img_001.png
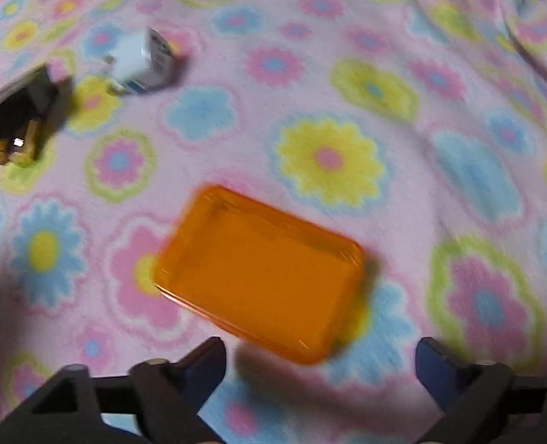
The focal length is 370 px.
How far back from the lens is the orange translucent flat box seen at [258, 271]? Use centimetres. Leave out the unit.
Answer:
17.2
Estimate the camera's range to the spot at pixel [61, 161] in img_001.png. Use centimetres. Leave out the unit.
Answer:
23.3
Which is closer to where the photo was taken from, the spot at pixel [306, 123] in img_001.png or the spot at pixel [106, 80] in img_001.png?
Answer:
spot at pixel [306, 123] in img_001.png
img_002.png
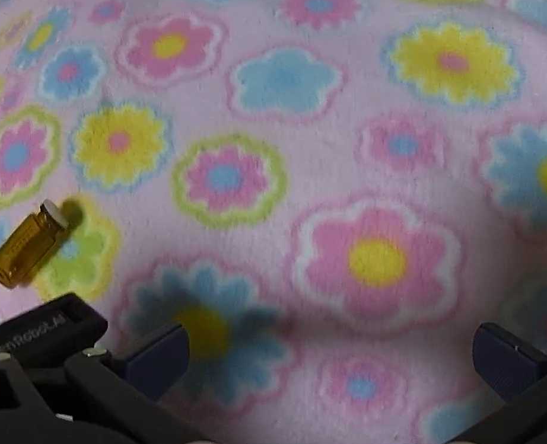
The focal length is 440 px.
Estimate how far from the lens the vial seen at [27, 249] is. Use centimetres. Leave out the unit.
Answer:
21.0
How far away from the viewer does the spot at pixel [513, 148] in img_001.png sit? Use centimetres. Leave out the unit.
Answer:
20.5
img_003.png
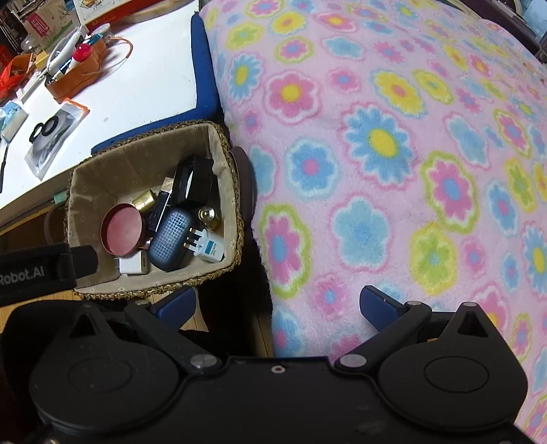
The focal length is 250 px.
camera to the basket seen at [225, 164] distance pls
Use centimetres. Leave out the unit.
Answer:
26.5
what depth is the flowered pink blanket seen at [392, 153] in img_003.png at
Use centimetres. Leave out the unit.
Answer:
19.8
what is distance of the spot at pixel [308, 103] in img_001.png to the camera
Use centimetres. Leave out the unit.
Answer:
22.2
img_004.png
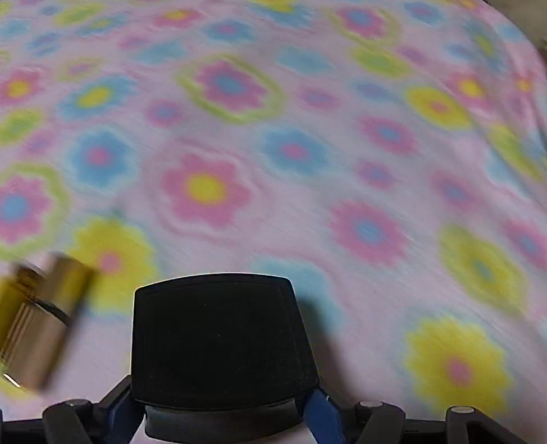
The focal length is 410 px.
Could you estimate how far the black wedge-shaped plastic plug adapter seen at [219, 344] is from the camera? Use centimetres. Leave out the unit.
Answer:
11.4
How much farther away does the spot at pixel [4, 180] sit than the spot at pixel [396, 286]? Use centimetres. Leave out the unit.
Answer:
3.4
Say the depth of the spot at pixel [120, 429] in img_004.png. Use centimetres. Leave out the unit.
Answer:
9.7
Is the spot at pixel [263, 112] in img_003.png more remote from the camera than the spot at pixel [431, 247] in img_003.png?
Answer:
Yes.
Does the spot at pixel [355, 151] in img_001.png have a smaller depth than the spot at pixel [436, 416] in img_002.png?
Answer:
No.
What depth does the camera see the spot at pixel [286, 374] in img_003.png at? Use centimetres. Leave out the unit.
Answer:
5.3
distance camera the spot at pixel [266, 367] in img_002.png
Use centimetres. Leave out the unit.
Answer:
17.5
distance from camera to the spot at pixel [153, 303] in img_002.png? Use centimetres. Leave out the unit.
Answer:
19.6
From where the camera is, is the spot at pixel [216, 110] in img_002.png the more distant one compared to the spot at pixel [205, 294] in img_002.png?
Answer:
Yes.
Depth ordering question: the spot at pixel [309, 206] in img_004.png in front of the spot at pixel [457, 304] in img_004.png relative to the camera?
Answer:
No.
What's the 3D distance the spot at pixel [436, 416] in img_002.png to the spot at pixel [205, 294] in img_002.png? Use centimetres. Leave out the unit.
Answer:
10.9
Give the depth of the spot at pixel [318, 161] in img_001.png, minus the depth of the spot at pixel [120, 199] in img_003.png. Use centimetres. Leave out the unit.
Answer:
-13.6
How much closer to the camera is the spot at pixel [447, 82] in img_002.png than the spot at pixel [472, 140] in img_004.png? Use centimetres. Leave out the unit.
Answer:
8.1
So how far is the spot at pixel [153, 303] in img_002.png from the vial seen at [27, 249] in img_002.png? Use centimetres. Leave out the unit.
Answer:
8.1
